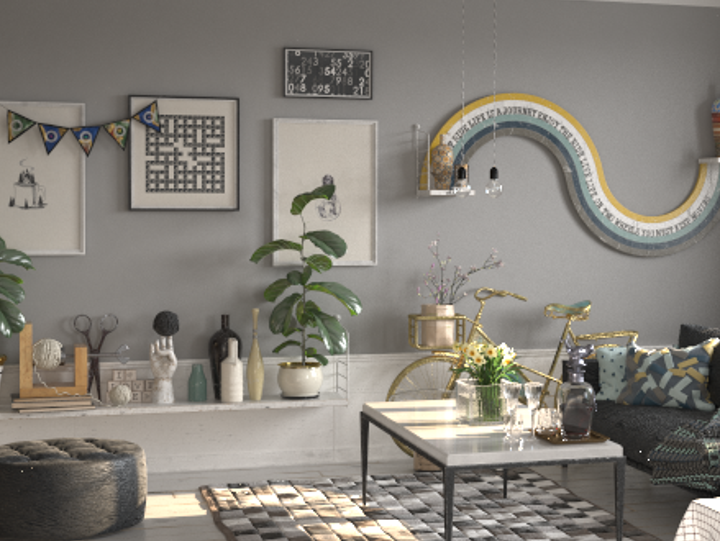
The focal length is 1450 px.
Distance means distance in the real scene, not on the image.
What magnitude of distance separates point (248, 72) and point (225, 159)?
19.2 inches

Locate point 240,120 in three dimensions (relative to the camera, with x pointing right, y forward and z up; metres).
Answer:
(-0.64, 7.93, 0.81)

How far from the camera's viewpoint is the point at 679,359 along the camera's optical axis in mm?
7264

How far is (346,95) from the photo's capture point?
26.3ft

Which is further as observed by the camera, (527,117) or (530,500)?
(527,117)

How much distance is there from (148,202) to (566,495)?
106 inches

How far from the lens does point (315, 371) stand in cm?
781

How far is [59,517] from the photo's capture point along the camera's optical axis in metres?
6.30

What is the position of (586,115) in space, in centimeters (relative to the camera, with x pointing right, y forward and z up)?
(132, 836, 90)

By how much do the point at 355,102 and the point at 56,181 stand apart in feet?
5.37

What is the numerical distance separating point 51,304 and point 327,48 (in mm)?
1998

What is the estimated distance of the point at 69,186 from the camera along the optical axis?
773 centimetres

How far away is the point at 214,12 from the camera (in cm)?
787

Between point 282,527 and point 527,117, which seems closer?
point 282,527

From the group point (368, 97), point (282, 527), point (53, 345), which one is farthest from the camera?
point (368, 97)

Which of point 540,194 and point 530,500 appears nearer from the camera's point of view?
point 530,500

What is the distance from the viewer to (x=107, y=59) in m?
7.76

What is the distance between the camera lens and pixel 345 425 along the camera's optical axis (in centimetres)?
813

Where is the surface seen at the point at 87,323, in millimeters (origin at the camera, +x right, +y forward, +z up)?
(-1413, 7806, -277)

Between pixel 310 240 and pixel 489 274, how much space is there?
1167mm

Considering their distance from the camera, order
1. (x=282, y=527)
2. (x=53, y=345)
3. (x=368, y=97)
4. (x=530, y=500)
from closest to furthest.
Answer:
(x=282, y=527) < (x=530, y=500) < (x=53, y=345) < (x=368, y=97)

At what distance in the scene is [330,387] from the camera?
8106mm

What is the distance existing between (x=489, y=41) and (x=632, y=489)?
267cm
